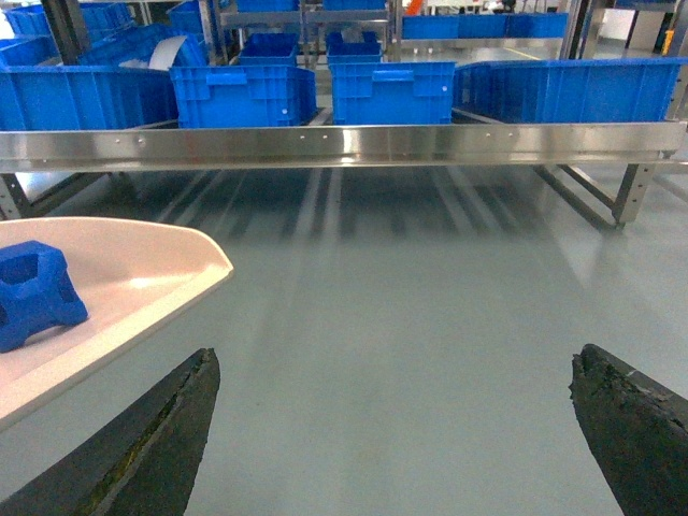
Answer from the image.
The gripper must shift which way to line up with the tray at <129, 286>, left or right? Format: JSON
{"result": "left"}
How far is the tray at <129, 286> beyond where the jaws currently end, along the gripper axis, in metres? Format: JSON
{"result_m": 0.167}
